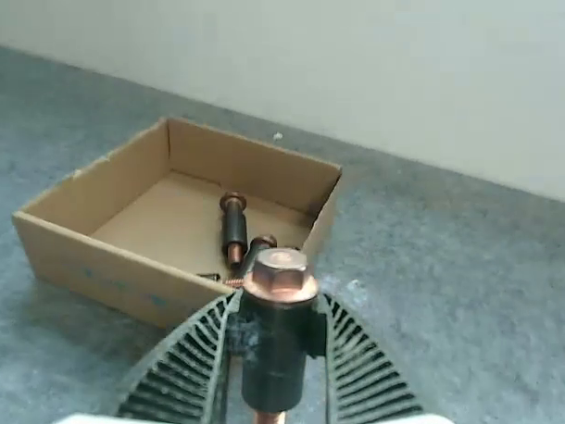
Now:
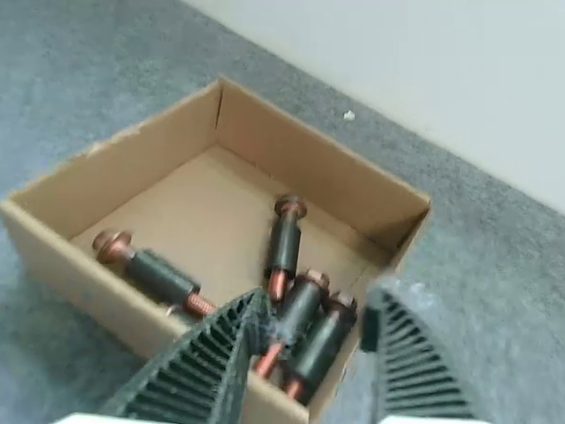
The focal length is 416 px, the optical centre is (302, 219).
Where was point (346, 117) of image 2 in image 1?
[276, 137]
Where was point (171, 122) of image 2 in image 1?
[132, 152]
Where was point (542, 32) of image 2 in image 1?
[403, 38]
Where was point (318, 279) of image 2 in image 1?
[268, 239]
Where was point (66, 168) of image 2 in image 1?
[57, 188]
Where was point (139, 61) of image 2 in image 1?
[98, 126]
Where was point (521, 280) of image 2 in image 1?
[437, 224]
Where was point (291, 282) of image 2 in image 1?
[249, 251]
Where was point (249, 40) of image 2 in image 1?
[187, 97]
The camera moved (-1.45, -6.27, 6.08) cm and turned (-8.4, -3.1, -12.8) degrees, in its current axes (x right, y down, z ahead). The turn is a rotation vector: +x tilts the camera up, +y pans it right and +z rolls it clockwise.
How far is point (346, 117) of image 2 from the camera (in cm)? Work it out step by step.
Match in image 1: (276, 137)
Lens distortion: small
Without the rotation = (276, 137) rotated by (8.4, 3.1, 12.8) degrees = (324, 70)
Parallax in y = 70 − 117 = -47 px
Pixels from centre = 70 − 219 = -149 px
Depth = (focal length × move down − pixels from centre × move ahead) ÷ parallax = (416 × (-6.27) − (-149) × 6.08) ÷ (-47) = (-2608.32 − (-905.92)) ÷ (-47) = -1702.4 ÷ (-47) = 36.2 cm
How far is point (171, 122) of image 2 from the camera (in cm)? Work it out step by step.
Match in image 1: (132, 152)
Lens distortion: small
Without the rotation = (132, 152) rotated by (8.4, 3.1, 12.8) degrees = (177, 55)
Parallax in y = 55 − 122 = -67 px
Pixels from centre = 55 − 219 = -164 px
Depth = (focal length × move down − pixels from centre × move ahead) ÷ parallax = (416 × (-6.27) − (-164) × 6.08) ÷ (-67) = (-2608.32 − (-997.12)) ÷ (-67) = -1611.2 ÷ (-67) = 24.0 cm
